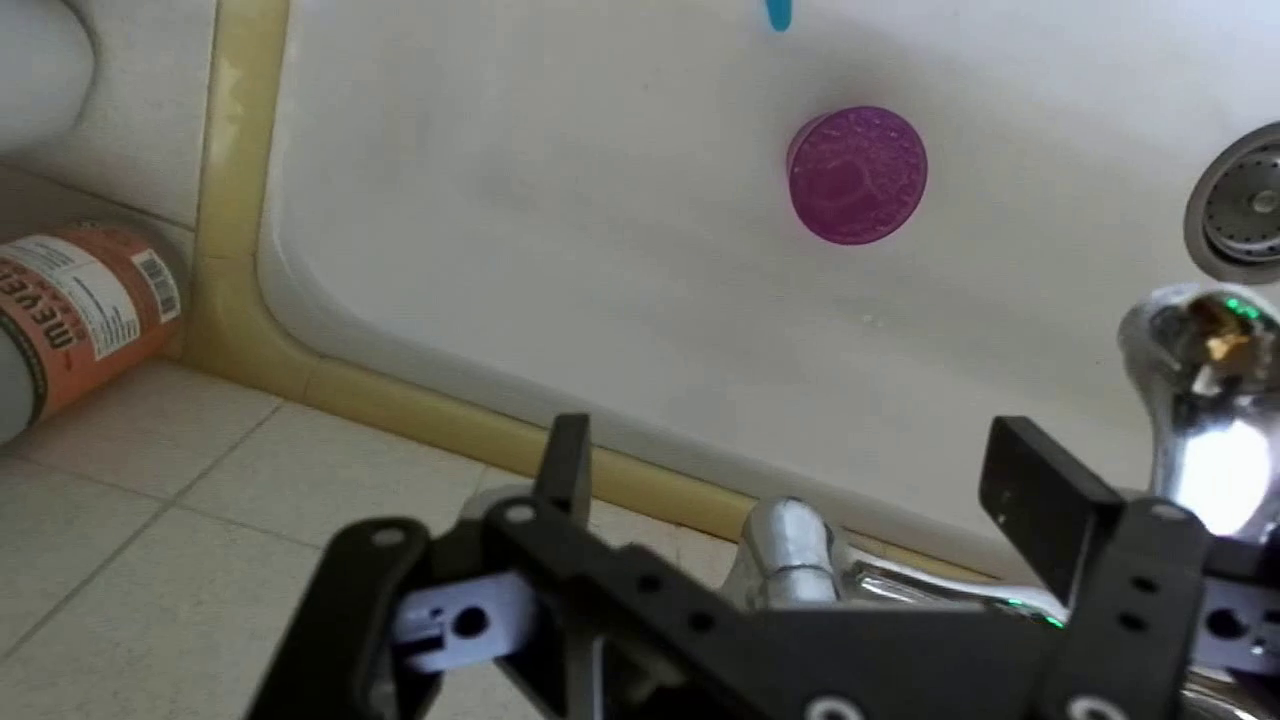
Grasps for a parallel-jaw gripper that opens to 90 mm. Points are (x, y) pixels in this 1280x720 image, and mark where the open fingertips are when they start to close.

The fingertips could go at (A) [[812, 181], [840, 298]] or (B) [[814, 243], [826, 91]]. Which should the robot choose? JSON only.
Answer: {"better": "B", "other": "finger_hits_object"}

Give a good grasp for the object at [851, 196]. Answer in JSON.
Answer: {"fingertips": [[799, 231], [896, 103]]}

